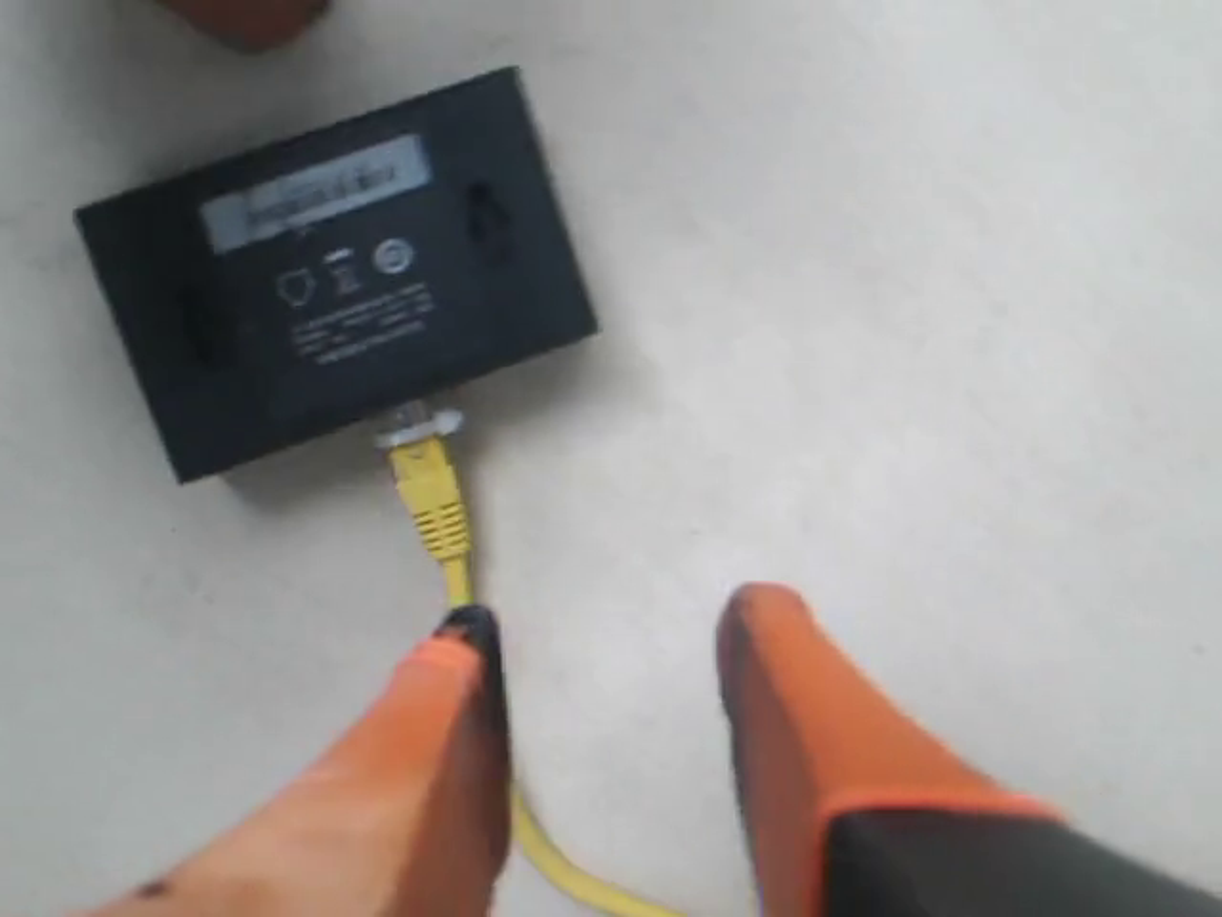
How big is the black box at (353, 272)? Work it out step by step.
Actual size: about 8.4 cm
Edge pixels: (126, 348), (555, 205)
Apparent size = sqrt((555 - 126)^2 + (348 - 205)^2) = 452 px
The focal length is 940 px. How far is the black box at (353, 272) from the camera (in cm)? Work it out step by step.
Depth = focal length * actual size / apparent size = 940 * 8.4 / 452 = 17.5 cm
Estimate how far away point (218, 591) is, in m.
0.199
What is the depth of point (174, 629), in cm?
19.9
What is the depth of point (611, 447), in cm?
20.7
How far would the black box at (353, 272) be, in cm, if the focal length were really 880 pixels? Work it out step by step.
Depth = focal length * actual size / apparent size = 880 * 8.4 / 452 = 16.4 cm
